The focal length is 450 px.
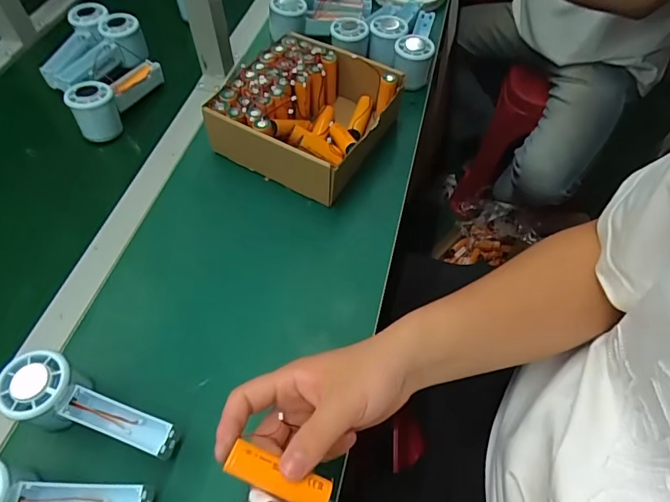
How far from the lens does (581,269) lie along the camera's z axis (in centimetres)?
39.9

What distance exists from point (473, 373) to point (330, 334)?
5.85 inches

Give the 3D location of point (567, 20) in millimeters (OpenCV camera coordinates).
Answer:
(557, -552, 1078)

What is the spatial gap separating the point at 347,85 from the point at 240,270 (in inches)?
12.00

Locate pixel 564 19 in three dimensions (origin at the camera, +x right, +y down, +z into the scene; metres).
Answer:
(0.553, -0.558, 1.082)

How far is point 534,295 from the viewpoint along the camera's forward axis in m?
0.40

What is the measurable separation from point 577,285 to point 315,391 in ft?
0.81

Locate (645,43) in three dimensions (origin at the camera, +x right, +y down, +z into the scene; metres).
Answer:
(0.693, -0.463, 1.003)

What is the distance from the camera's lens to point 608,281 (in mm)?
369

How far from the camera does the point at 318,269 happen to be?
512mm

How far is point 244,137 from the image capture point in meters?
0.52

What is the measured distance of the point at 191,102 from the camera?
25.99 inches

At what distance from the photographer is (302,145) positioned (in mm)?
539

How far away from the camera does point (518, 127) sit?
51.48 inches

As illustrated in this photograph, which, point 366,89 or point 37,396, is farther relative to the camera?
point 366,89

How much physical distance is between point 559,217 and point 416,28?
79.2cm

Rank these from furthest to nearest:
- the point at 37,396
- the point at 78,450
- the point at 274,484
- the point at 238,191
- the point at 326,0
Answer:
the point at 326,0
the point at 238,191
the point at 78,450
the point at 37,396
the point at 274,484

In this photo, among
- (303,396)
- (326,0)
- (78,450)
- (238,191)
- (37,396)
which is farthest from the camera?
(326,0)

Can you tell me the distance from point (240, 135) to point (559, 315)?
15.11 inches

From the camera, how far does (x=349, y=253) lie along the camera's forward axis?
1.743 ft

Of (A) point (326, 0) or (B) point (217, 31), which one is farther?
(A) point (326, 0)

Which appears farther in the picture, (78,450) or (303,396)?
(78,450)

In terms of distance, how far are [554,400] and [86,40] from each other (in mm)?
774
